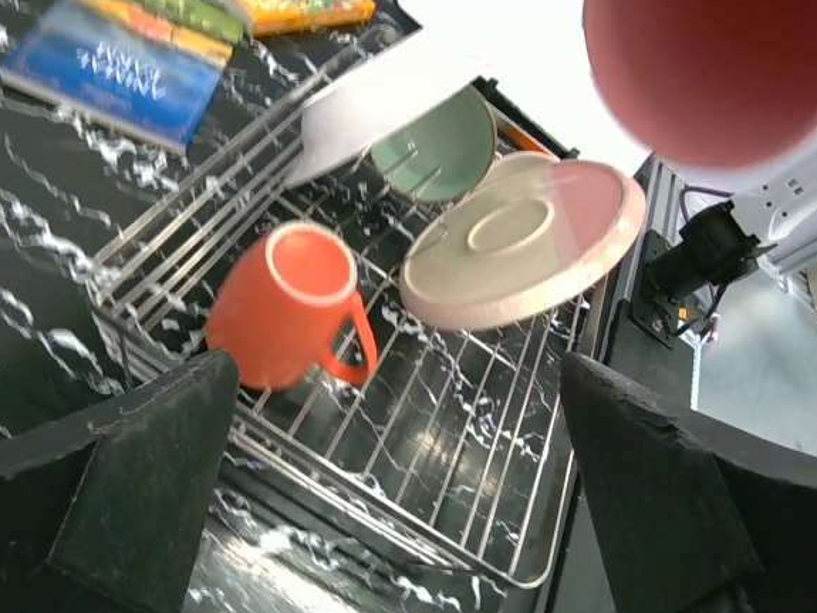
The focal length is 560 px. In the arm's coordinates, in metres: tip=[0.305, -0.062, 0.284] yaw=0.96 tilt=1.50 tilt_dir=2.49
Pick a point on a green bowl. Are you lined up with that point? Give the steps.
Green bowl: at (435, 144)
Going straight down, the gripper lands at: (218, 553)
Error right in the picture ≈ 0.125 m
Error up in the picture ≈ 0.377 m
Picture right, in the arm's axes = (cos(yaw), sin(yaw)) = (cos(0.96), sin(0.96)) = (0.574, 0.819)
Picture up, in the arm's axes = (-sin(yaw), cos(yaw)) = (-0.819, 0.574)
Move = error right × picture right + error up × picture up = 0.125 × (0.574, 0.819) + 0.377 × (-0.819, 0.574) = (-0.237, 0.319) m
Goal = tip + move = (0.305, -0.062) + (-0.237, 0.319) = (0.068, 0.257) m
Length of the move = √((-0.237)² + 0.319²) = 0.397 m
Lined up (within 0.02 m)? 0.397 ≥ 0.02, so no
